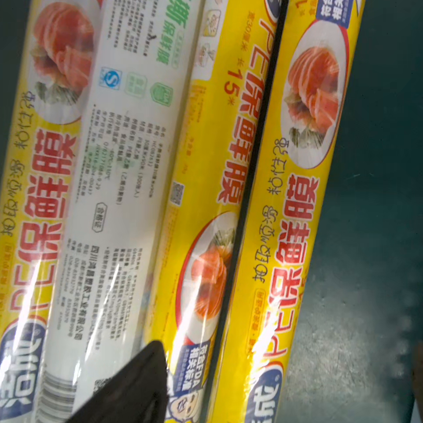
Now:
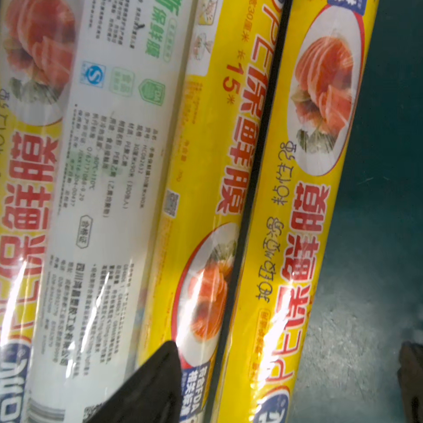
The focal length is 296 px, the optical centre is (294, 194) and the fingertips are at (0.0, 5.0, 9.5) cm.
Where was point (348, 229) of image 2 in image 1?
[338, 221]
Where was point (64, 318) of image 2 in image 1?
[79, 295]
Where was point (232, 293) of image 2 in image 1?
[231, 276]
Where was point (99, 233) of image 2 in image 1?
[112, 218]
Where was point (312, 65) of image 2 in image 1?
[302, 71]
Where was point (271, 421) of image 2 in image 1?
[266, 394]
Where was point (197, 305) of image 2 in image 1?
[199, 286]
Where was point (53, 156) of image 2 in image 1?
[71, 151]
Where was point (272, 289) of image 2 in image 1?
[267, 271]
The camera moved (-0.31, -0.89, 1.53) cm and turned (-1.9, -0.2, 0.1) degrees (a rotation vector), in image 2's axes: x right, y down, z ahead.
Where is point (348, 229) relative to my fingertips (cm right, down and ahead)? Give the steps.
Same point in image 1: (338, 221)
Lens distortion: small
Without the rotation = (338, 221) rotated by (1.9, 0.2, -0.1) degrees = (339, 211)
Disparity in y = 211 - 229 = -18 px
Pixels from centre = 211 - 194 = 17 px
Depth = (focal length * move down - pixels from centre * move ahead) / disparity = (296 * (-0.89) - 17 * 1.53) / (-18) = (-263.44 - 26.01) / (-18) = -289.45 / (-18) = 16.1 cm
Right of the camera = (x - centre x) * depth / focal length = (348 - 294) * 16.1 / 296 = 2.9 cm
Down from the camera = (y - centre y) * depth / focal length = (229 - 194) * 16.1 / 296 = 1.9 cm
Offset = (right, down, depth) - fingertips = (2.9, 1.9, 16.1) - (0.0, 5.0, 9.5) = (2.9, -3.1, 6.6) cm
Between the fingers? no
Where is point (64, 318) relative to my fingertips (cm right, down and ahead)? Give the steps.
Same point in image 1: (79, 295)
Lens distortion: small
Without the rotation = (79, 295) rotated by (1.9, 0.2, -0.1) degrees = (83, 284)
Disparity in y = 284 - 318 = -34 px
Pixels from centre = 284 - 194 = 90 px
Depth = (focal length * move down - pixels from centre * move ahead) / disparity = (296 * (-0.89) - 90 * 1.53) / (-34) = (-263.44 - 137.7) / (-34) = -401.14 / (-34) = 11.8 cm
Right of the camera ~ -9.2 cm
Down from the camera ~ 4.6 cm
Offset = (right, down, depth) - fingertips = (-9.2, 4.6, 11.8) - (0.0, 5.0, 9.5) = (-9.2, -0.4, 2.3) cm
Between the fingers? no
